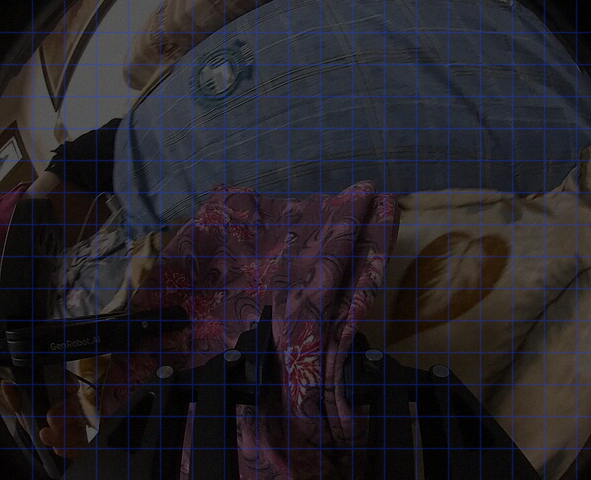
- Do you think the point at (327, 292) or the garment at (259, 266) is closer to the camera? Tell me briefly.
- The point at (327, 292) is closest.
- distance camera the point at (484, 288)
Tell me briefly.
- I'd estimate 16.8 centimetres.
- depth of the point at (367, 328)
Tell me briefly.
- Maybe 20.3 centimetres.
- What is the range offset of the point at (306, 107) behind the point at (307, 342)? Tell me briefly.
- That's about 22.9 centimetres.
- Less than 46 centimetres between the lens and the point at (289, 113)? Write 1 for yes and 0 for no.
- 1
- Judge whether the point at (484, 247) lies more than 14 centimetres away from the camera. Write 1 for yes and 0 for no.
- 1
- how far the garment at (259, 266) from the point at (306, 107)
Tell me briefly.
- My estimate is 27.5 centimetres.
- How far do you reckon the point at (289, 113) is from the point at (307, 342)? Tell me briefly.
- 35.3 centimetres or so.
